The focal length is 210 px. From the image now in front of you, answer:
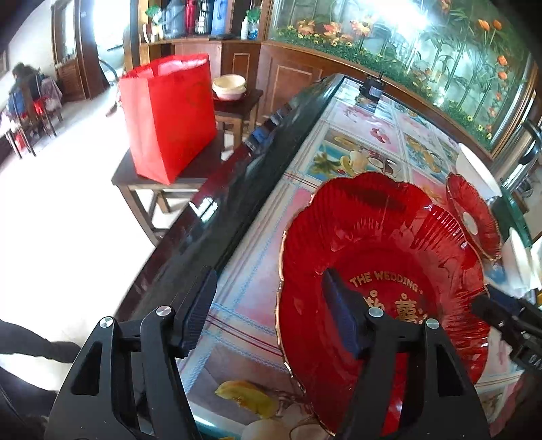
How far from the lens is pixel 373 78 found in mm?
396

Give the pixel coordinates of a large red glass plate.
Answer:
(390, 244)

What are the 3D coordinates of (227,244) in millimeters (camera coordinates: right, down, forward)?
(-29, 16, 146)

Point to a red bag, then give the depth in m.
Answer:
[169, 115], 0.367 m

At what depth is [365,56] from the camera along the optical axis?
84.1 centimetres

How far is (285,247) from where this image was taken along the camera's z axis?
0.103 m

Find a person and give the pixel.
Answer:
(24, 88)

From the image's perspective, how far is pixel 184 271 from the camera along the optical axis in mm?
129

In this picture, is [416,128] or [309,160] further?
[416,128]

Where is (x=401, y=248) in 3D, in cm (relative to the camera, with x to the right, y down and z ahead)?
(12.1, 2.4, 16.1)

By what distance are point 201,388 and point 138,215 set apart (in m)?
0.733

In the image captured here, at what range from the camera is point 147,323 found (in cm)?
6.4

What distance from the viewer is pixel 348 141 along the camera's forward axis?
26.0 centimetres

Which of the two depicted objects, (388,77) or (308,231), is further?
(388,77)

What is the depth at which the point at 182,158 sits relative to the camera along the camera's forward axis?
498 millimetres

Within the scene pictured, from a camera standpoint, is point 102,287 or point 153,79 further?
point 102,287

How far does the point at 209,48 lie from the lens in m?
0.919

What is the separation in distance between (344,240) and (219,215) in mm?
99

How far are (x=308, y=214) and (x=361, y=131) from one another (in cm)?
24.9

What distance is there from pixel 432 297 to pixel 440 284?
0.047ft
